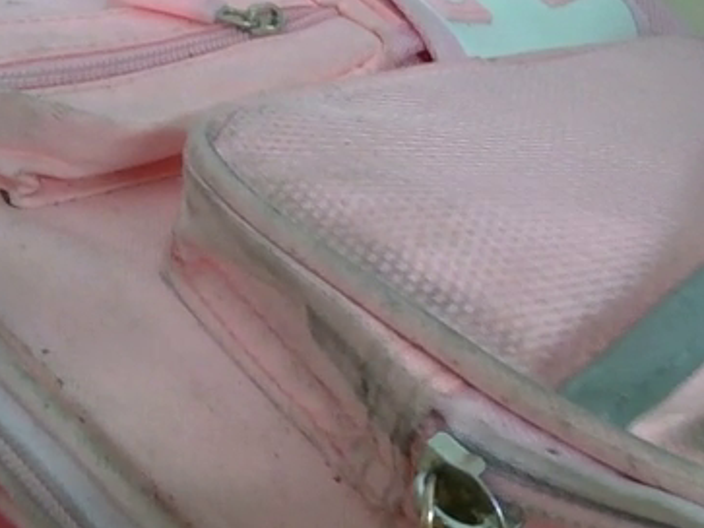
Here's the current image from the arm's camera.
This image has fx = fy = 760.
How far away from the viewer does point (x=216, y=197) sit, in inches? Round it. The camera is 5 in from point (x=216, y=197).
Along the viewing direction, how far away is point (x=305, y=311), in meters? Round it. Around 0.11 m.
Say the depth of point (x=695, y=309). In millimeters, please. Roughly 98 mm from the viewpoint.
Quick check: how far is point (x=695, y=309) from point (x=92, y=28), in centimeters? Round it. About 16 cm, straight-line.
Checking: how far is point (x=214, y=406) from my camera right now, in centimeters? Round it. The depth is 13 cm.
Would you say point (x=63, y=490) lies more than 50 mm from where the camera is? yes
